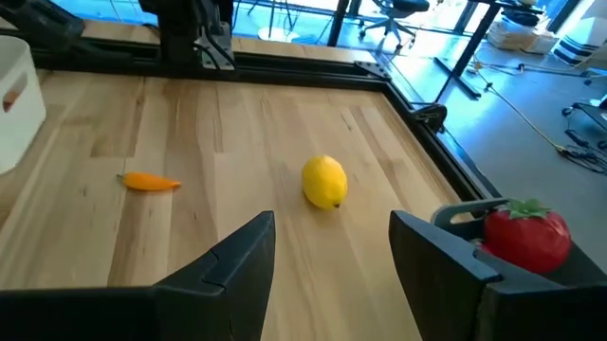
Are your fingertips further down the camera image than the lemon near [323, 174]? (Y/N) Y
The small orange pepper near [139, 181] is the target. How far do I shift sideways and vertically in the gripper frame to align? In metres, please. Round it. 0.18 m to the left; 0.06 m down
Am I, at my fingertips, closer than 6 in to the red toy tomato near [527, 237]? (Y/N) N
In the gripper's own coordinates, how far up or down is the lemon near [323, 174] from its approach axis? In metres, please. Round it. 0.07 m down
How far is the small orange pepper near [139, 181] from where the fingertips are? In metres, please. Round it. 0.27 m
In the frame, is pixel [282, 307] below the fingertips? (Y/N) Y
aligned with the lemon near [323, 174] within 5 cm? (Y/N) N
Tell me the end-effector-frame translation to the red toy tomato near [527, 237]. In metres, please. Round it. 0.18 m to the right; 0.09 m down; 0.13 m forward
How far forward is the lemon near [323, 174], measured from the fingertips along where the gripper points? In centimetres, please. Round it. 22 cm
